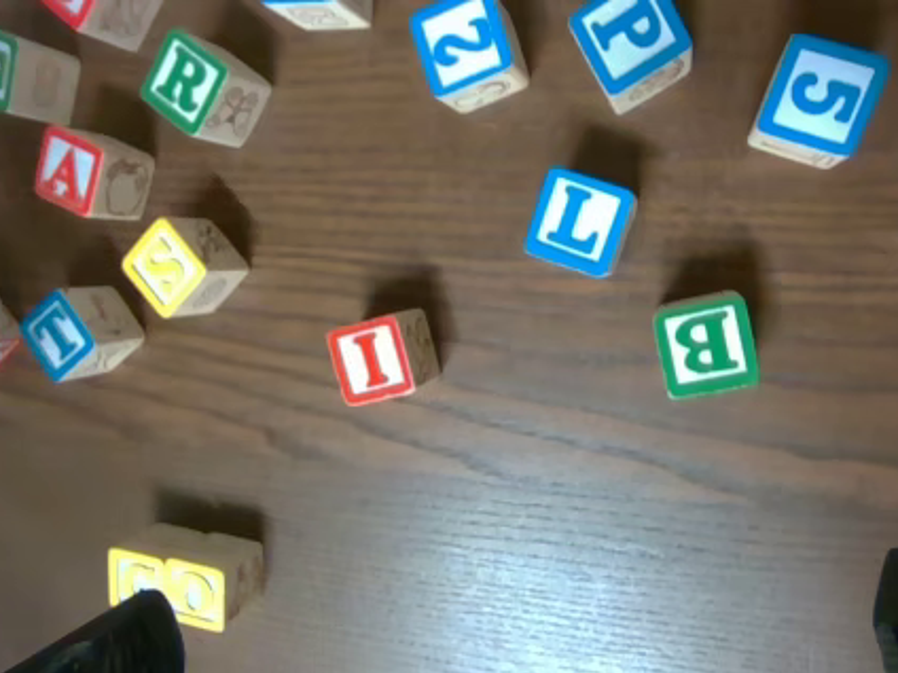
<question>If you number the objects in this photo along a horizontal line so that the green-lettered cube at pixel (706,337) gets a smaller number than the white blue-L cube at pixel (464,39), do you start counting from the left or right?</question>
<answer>right</answer>
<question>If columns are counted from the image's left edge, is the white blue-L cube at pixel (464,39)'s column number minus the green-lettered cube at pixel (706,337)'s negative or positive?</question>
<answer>negative</answer>
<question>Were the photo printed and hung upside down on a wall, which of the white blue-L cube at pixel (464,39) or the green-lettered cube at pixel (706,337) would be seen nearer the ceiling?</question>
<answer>the green-lettered cube</answer>
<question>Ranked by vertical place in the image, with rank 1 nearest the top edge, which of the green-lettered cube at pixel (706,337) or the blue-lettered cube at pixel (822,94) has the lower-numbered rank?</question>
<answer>the blue-lettered cube</answer>
